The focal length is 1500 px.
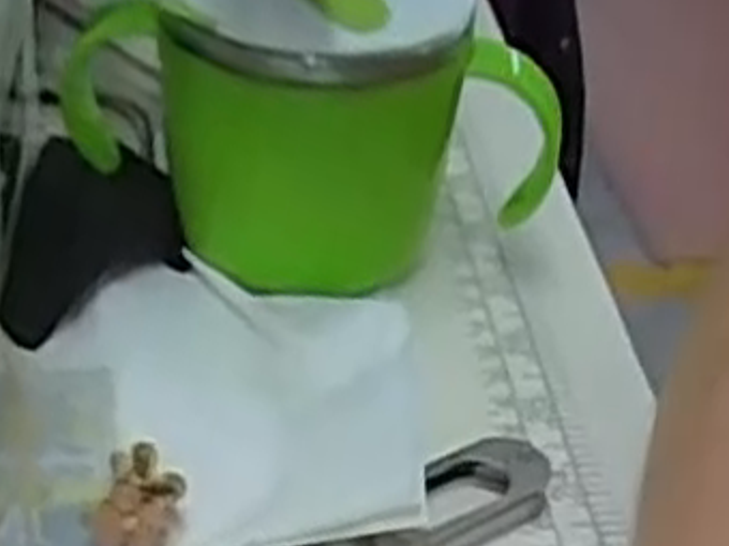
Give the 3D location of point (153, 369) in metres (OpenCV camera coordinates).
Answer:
(-0.052, 0.024, 0.366)

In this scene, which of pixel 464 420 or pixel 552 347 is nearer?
pixel 464 420

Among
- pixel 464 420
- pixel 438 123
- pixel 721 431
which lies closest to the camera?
pixel 721 431

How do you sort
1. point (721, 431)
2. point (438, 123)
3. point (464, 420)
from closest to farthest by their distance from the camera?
point (721, 431) → point (464, 420) → point (438, 123)

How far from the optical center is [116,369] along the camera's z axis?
14.42 inches

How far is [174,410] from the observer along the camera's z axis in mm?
353

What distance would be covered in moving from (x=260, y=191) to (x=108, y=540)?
10.6cm

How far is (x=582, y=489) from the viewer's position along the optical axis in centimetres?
34.7

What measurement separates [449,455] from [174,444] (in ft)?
0.211

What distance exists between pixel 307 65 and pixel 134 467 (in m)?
0.102

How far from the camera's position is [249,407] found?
35.6cm

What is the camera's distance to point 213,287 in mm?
391

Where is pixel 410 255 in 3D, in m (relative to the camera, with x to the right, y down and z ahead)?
(0.012, -0.005, 0.408)

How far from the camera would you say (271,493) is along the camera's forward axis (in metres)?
0.337

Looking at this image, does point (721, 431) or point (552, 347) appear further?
point (552, 347)

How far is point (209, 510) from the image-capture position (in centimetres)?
33.0

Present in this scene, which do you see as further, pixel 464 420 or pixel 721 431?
pixel 464 420

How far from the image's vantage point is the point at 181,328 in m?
0.381

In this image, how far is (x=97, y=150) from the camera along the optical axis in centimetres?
41.0

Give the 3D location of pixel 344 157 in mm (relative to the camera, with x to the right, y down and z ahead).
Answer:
(-5, -29, 375)

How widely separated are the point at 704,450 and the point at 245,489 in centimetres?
10.2

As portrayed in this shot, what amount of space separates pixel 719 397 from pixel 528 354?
8.5 centimetres
